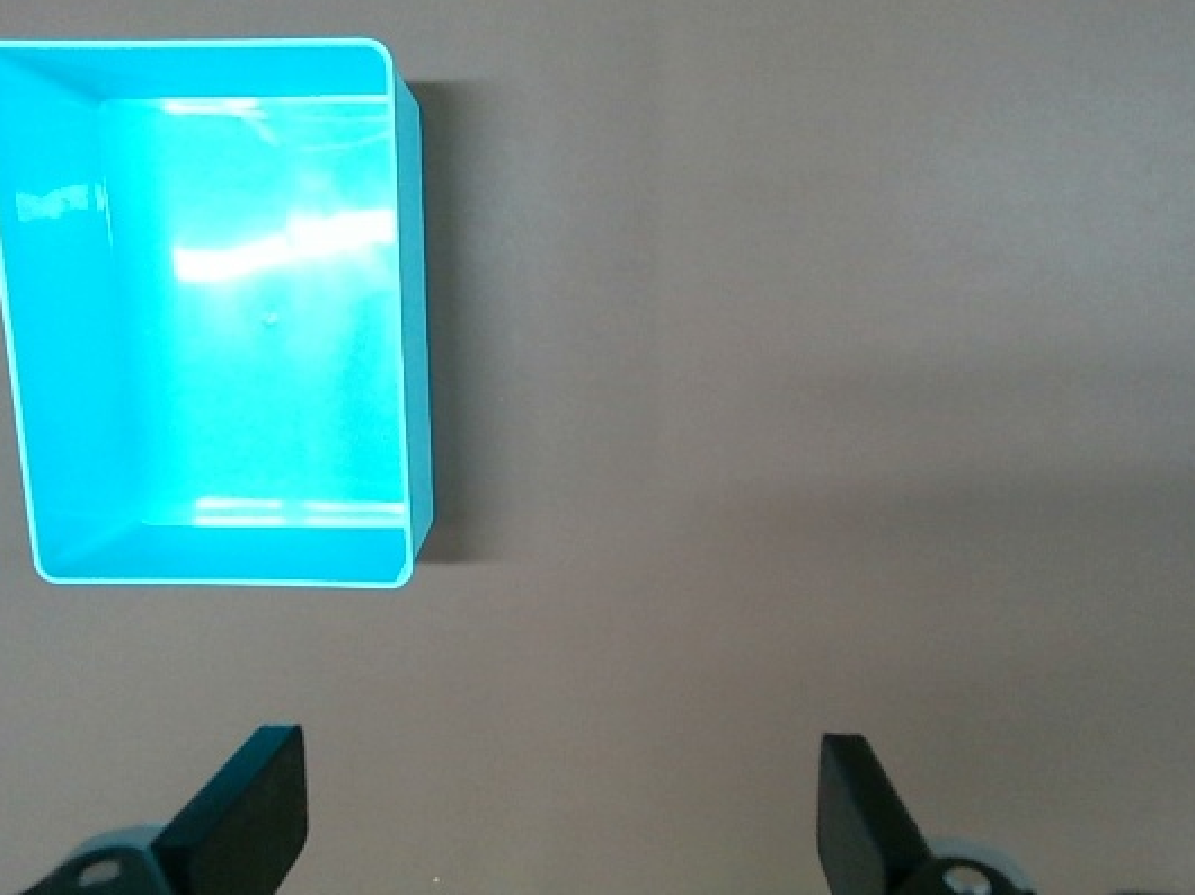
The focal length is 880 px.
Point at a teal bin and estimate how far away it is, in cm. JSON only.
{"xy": [208, 224], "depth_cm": 59.9}
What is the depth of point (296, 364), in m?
0.617
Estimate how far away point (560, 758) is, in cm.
66.8
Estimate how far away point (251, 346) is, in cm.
61.5
